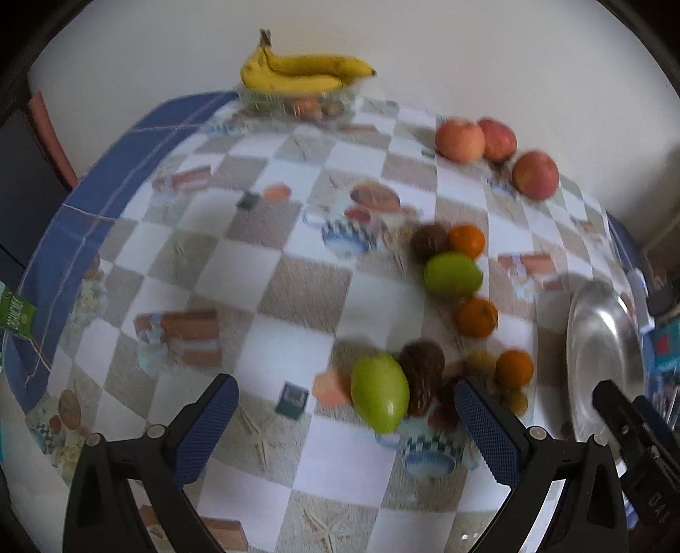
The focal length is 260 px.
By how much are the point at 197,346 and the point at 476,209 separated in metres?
0.315

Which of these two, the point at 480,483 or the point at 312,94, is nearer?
the point at 480,483

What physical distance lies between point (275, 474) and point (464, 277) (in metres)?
0.208

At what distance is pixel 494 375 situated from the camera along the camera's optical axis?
0.191 m

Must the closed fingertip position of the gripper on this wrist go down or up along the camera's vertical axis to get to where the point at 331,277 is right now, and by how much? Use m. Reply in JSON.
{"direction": "up", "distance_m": 0.053}

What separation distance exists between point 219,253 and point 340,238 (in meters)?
0.114

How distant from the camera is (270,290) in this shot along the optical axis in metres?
0.210

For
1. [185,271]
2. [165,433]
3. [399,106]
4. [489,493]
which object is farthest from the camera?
[399,106]

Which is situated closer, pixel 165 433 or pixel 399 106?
pixel 165 433

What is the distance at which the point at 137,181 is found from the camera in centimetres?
26.1

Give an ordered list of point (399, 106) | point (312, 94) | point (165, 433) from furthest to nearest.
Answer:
point (399, 106) → point (312, 94) → point (165, 433)

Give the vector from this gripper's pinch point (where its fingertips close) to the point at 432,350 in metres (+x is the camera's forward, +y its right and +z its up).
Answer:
(0.041, 0.061, -0.001)

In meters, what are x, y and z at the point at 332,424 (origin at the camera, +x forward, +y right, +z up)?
(0.171, -0.008, -0.089)

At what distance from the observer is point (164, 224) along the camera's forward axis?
0.231m

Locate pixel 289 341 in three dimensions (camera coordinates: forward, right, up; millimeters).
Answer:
(194, -41, -32)

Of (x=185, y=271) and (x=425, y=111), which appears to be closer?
(x=185, y=271)

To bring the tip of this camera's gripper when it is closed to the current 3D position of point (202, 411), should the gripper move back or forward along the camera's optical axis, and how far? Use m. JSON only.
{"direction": "back", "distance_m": 0.054}

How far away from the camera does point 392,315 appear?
20.9 centimetres

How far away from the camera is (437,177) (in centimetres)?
27.8

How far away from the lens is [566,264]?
24.4 centimetres

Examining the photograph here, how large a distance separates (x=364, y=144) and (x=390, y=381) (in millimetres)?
291

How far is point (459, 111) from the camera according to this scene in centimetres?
34.7

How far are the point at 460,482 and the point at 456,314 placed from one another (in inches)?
5.69

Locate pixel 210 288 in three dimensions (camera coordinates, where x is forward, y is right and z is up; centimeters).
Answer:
(20.6, -11.6, 1.0)

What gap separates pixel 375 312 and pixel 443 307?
61mm

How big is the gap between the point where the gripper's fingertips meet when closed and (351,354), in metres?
0.064

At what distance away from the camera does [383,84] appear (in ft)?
1.129
